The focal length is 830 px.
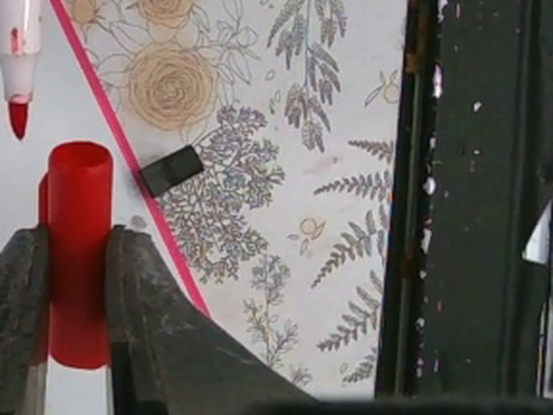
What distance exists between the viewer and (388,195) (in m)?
0.406

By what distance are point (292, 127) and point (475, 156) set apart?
88 millimetres

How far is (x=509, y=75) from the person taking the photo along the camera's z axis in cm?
41.7

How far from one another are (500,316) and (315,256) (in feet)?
0.306

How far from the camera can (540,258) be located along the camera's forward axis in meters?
0.426

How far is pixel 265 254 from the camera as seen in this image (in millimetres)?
392

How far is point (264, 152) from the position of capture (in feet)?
1.275

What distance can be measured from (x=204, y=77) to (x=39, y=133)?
0.098 meters

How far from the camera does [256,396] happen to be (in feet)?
0.256

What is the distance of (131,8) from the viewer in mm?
368

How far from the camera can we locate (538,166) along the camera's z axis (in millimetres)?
423

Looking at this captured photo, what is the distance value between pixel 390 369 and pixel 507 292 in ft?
0.218

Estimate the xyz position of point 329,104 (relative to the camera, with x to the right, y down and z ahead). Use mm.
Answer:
(23, -48, 395)

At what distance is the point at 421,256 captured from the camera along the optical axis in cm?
41.3

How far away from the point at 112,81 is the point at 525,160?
0.199 metres

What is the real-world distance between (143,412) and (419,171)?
1.140 feet

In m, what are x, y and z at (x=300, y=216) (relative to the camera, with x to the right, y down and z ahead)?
(0.009, 0.004, 0.395)

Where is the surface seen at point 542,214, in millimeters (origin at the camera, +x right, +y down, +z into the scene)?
(122, 2, 424)
